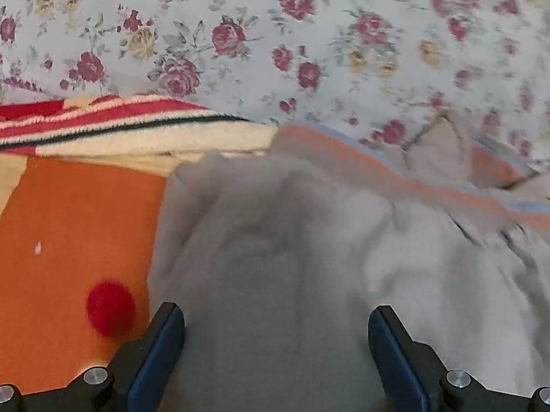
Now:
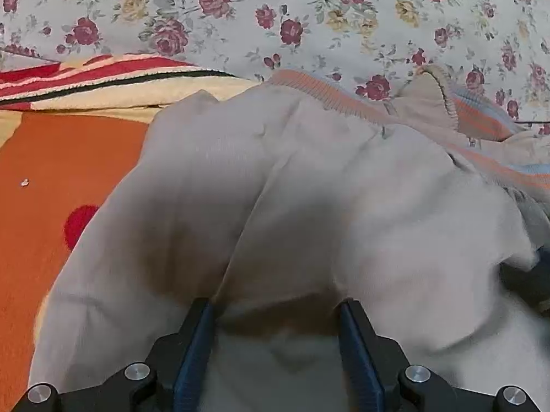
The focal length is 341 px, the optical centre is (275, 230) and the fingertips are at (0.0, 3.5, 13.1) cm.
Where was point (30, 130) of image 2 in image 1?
[37, 177]
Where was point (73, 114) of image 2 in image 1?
[81, 162]
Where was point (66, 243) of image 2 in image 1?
[93, 325]
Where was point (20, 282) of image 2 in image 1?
[50, 363]
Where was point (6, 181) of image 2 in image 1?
[19, 239]
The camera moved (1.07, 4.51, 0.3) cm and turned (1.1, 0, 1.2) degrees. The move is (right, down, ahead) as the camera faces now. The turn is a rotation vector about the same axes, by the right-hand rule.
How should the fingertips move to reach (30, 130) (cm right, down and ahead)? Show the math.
Match in image 1: (37, 177)
Lens distortion: too large to triangulate
Depth by eye ≈ 19.5 cm
Right of the camera ≈ -18.0 cm
Down from the camera ≈ -7.3 cm
From the fingertips = (right, down, depth) - fingertips = (-18.0, -7.3, 19.5) - (0.0, 3.5, 13.1) = (-18.0, -10.8, 6.4) cm
Between the fingers? no
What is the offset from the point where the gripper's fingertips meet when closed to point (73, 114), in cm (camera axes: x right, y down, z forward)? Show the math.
Match in image 1: (81, 162)
Lens distortion: too large to triangulate
Depth by eye ≈ 21.6 cm
Right of the camera ≈ -15.4 cm
Down from the camera ≈ -8.8 cm
From the fingertips = (right, down, depth) - fingertips = (-15.4, -8.8, 21.6) - (0.0, 3.5, 13.1) = (-15.4, -12.3, 8.5) cm
Between the fingers? no
